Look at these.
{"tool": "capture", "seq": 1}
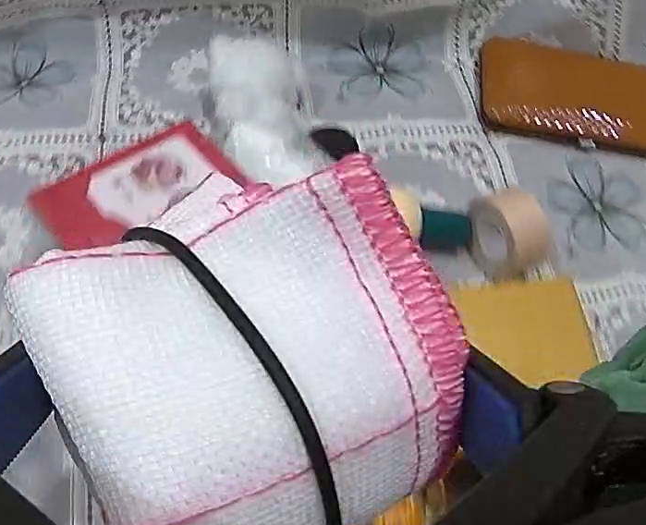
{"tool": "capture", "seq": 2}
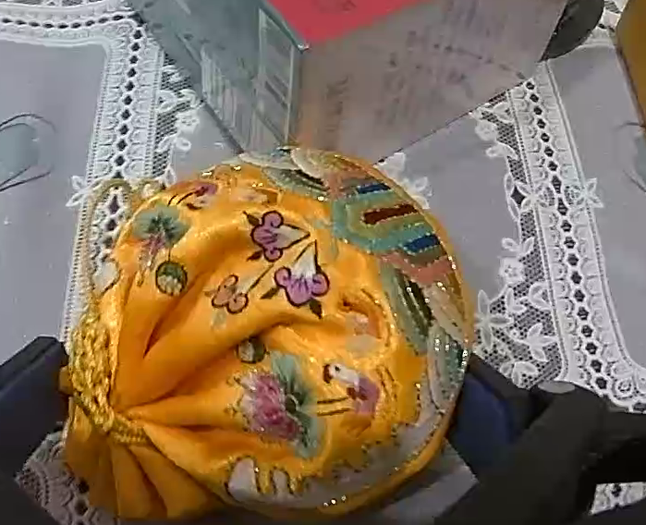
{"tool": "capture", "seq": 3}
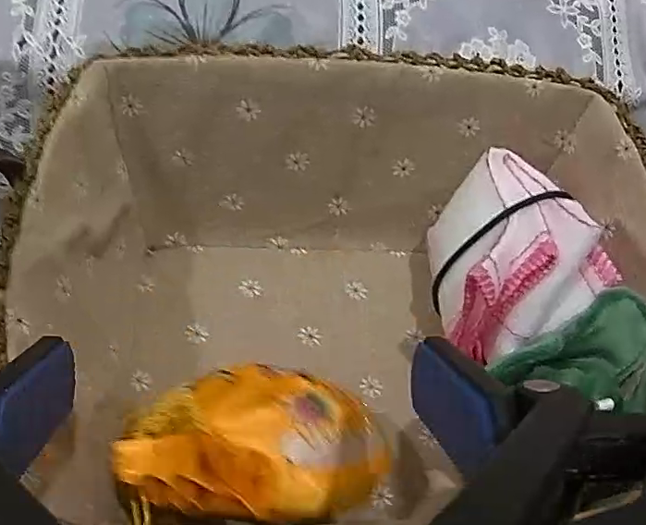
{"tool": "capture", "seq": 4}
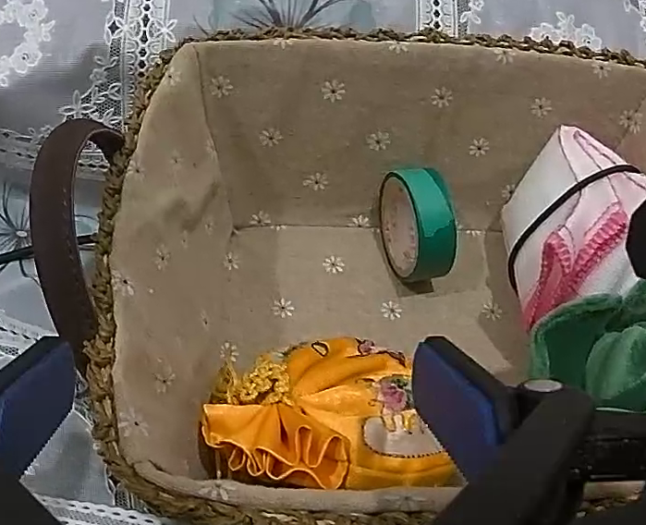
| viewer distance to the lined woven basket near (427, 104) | 28cm |
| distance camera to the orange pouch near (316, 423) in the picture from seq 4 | 21cm |
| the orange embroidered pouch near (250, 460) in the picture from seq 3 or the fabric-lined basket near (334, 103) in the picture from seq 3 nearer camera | The orange embroidered pouch |
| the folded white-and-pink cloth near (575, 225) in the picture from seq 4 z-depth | 26cm |
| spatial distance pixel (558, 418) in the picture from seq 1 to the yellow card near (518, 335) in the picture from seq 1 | 24cm |
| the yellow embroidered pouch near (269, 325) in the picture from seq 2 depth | 11cm |
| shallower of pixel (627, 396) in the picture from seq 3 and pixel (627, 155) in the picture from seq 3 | Pixel (627, 396) in the picture from seq 3 |
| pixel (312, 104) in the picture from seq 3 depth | 27cm |
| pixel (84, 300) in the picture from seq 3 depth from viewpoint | 22cm |
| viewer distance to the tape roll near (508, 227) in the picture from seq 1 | 35cm |
